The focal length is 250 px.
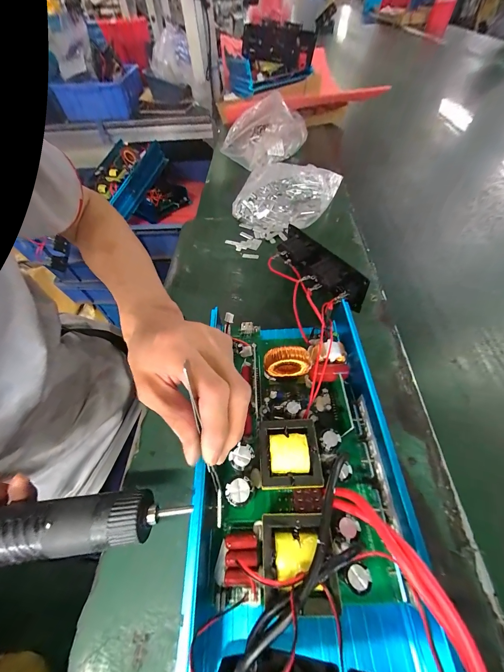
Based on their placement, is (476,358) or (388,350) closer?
(388,350)

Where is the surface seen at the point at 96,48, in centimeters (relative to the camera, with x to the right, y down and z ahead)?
(-41.1, -75.8, 65.1)

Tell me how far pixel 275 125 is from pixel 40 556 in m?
0.706

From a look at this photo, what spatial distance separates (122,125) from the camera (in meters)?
0.745

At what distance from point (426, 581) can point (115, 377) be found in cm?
40.1

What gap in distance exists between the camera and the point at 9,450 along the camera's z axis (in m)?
0.271

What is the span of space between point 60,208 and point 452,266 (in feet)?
4.919

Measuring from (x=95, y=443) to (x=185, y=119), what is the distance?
91.5 centimetres

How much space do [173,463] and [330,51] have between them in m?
1.586

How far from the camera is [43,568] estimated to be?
79.9 centimetres

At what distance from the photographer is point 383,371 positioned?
0.875ft

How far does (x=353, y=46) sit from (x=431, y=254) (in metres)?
1.249

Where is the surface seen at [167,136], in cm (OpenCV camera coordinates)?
(-26.1, -61.6, 76.0)

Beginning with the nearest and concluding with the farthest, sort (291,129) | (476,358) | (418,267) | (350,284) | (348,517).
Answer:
(348,517), (350,284), (291,129), (476,358), (418,267)

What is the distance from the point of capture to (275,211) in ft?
1.445

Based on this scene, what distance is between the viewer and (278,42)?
0.488 meters

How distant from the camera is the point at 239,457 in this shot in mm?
171

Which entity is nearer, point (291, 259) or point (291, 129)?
point (291, 259)

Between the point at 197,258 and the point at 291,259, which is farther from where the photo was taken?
the point at 197,258

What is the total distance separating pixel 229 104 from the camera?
1.769ft

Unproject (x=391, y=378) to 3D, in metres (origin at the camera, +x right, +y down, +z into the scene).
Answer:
(0.146, 0.044, 0.260)

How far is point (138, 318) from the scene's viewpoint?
22.2 cm

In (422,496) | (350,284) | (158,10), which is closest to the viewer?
(422,496)
